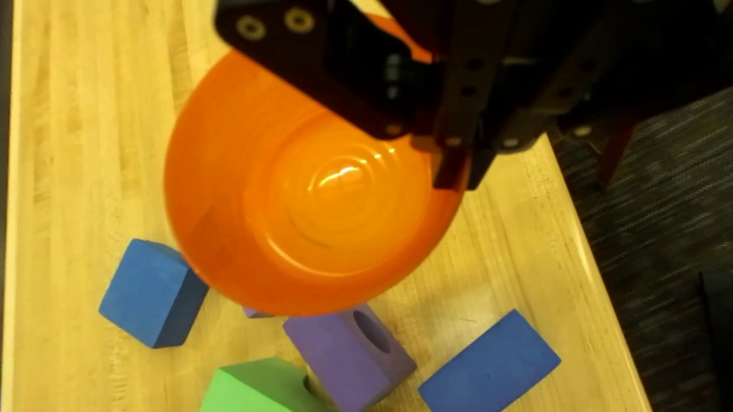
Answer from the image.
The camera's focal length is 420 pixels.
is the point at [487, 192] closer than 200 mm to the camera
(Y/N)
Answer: N
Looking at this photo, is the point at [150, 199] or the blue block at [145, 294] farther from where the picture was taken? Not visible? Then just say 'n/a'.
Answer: point at [150, 199]
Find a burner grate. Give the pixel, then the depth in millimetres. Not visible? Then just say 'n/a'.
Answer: n/a
